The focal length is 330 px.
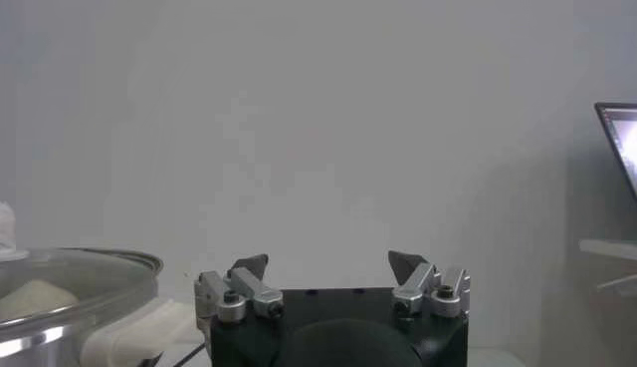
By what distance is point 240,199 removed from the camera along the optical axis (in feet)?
1.547

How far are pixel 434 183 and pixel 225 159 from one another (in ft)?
1.051

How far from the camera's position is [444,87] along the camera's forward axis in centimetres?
54.4

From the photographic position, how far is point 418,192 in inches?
20.00

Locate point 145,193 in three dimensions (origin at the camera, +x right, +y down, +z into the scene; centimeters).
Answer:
(-24.2, 0.6, 45.1)

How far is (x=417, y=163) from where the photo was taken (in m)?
0.516

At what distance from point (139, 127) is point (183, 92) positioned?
0.258 ft

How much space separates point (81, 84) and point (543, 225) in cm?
72.2

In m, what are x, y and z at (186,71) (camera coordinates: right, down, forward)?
(-0.197, -0.173, 0.478)

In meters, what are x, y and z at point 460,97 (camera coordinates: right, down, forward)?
(0.233, -0.154, 0.546)

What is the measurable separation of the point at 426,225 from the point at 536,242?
183mm

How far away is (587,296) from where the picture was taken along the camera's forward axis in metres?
0.507

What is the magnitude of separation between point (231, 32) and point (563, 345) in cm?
69.8

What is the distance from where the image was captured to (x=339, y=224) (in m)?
0.485

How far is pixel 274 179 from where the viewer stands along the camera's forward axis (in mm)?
482

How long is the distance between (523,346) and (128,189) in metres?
0.618

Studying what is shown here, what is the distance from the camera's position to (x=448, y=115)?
0.539 m

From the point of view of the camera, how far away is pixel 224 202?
0.468 meters
